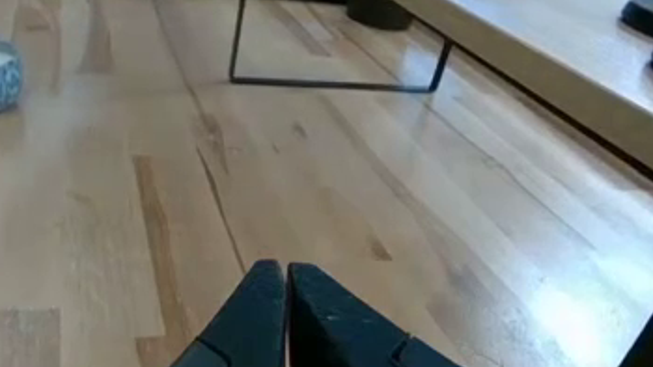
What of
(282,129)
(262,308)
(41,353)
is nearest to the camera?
(262,308)

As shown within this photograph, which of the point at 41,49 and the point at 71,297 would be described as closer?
the point at 71,297

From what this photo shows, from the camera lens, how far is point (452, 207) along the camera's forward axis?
0.406 metres

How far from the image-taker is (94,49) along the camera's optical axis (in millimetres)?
508

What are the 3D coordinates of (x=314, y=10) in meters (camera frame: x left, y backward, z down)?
(0.017, -0.762, -0.215)

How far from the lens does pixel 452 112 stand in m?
0.550

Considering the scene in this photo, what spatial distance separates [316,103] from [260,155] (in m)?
0.116

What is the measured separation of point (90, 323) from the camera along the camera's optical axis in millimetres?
244

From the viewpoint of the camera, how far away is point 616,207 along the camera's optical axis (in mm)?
455

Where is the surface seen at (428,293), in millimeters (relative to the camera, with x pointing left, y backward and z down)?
(-51, -321, 56)

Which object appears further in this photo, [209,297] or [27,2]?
[27,2]

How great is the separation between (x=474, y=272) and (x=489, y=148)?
179 millimetres

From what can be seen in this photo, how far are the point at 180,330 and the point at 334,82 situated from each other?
1.128ft

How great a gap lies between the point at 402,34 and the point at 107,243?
21.03 inches

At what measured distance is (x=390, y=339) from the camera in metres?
0.076

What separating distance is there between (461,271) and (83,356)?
20.5 centimetres

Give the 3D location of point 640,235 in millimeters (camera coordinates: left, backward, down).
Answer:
(-202, -427, 34)

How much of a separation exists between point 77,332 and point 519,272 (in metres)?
0.239

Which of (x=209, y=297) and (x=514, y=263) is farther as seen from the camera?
(x=514, y=263)

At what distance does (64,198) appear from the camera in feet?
1.035

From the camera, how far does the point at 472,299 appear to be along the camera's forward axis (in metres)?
0.325

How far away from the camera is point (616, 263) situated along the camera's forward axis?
38.9 centimetres

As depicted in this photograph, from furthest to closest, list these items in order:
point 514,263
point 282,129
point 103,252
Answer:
point 282,129 > point 514,263 > point 103,252
